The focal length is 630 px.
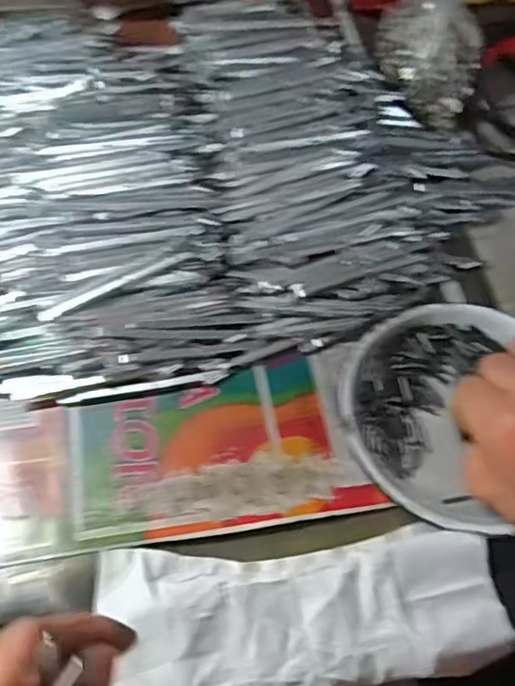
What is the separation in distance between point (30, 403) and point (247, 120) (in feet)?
0.725

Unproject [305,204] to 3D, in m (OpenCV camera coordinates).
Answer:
(0.028, -0.081, 0.381)

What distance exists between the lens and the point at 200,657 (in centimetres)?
26.5

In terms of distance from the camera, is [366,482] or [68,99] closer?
[366,482]

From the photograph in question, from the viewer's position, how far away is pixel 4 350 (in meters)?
0.356

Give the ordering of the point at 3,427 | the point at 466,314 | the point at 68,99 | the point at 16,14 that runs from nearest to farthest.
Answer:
the point at 3,427
the point at 466,314
the point at 68,99
the point at 16,14

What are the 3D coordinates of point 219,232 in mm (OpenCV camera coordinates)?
(-23, -64, 377)

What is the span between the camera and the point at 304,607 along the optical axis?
277 millimetres

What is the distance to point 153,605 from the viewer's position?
0.894 ft

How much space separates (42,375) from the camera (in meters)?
0.346

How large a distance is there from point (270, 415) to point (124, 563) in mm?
110

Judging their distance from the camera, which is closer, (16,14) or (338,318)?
(338,318)

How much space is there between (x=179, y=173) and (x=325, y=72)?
0.126m

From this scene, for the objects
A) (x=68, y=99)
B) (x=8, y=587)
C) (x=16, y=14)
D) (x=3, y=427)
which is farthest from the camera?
(x=16, y=14)

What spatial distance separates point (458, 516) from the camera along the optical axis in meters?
0.307

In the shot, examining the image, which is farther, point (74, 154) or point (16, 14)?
point (16, 14)

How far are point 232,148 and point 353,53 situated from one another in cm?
18.5

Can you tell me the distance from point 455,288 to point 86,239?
8.85 inches

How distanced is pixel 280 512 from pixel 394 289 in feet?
0.503

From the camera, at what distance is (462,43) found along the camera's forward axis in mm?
476

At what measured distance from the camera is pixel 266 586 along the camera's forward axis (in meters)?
0.280

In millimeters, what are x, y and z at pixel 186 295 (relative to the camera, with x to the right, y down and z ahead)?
(-41, -27, 365)

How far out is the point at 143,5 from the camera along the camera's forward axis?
1.791 feet
